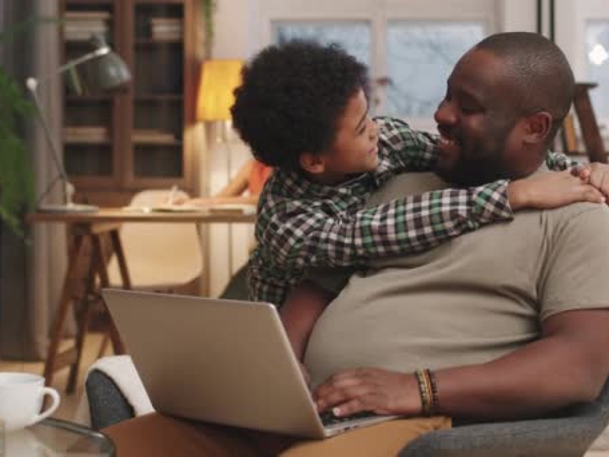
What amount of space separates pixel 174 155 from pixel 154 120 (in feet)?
0.76

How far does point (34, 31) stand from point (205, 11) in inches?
54.5

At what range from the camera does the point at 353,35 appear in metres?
6.36

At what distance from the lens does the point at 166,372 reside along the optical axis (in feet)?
4.60

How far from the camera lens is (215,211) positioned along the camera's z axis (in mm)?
3935

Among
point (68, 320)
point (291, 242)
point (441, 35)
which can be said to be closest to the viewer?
point (291, 242)

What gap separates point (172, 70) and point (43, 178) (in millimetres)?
1344

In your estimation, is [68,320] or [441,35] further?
[441,35]

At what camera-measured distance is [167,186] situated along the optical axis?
5.89 meters

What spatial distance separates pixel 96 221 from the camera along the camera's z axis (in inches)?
153

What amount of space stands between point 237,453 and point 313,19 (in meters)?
5.11

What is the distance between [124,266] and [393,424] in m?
3.04

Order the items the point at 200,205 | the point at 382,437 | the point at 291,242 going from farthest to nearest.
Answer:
the point at 200,205 > the point at 291,242 > the point at 382,437

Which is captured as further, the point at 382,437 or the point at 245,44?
the point at 245,44

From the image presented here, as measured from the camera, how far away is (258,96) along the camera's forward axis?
5.25ft

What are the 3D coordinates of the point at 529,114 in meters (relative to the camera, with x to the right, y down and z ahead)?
(0.33, -0.17, 1.53)

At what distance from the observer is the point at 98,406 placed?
1.61m

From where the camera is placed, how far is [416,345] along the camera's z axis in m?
1.45

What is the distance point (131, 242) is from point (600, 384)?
3802mm

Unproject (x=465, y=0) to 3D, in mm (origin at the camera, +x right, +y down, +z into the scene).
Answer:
(957, -1354, 6202)

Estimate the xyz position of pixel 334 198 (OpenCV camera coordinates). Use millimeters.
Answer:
(48, -48, 1660)

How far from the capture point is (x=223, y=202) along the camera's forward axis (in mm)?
4356
